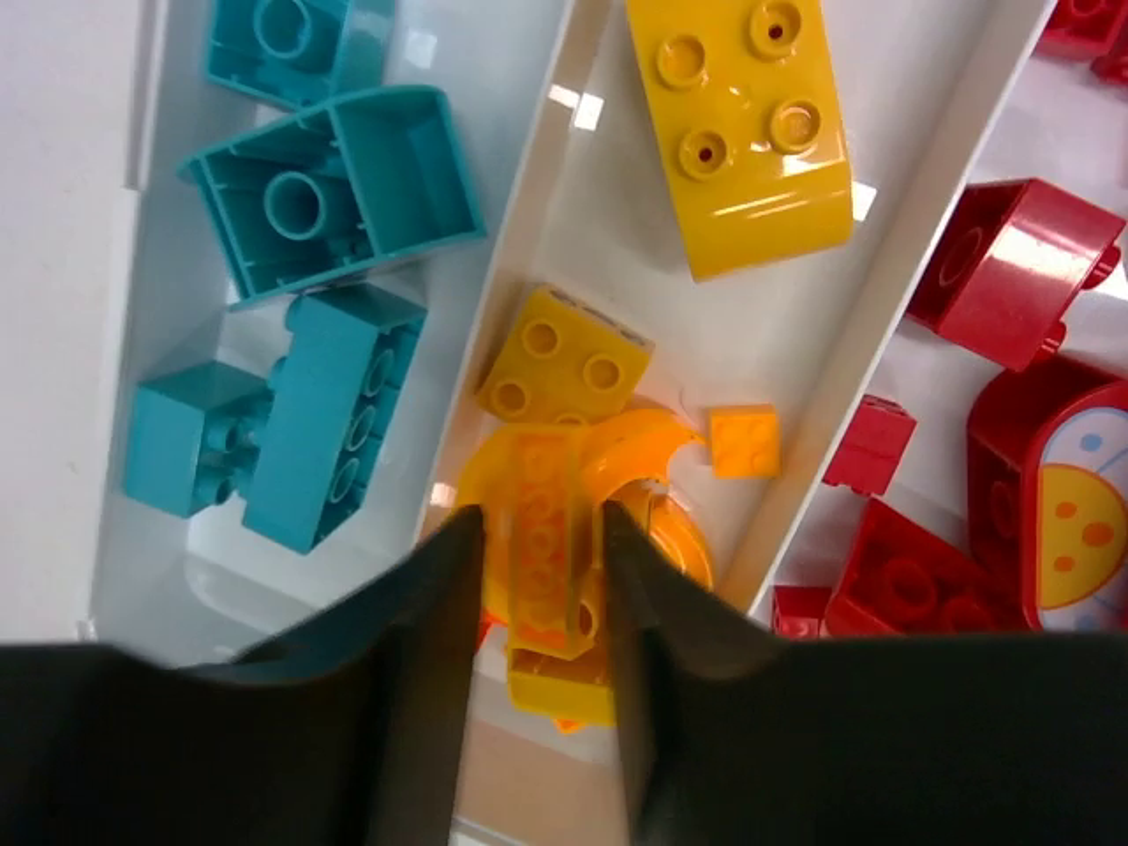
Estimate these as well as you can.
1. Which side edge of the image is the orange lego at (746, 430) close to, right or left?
right
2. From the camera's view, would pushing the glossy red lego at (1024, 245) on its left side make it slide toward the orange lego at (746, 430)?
no
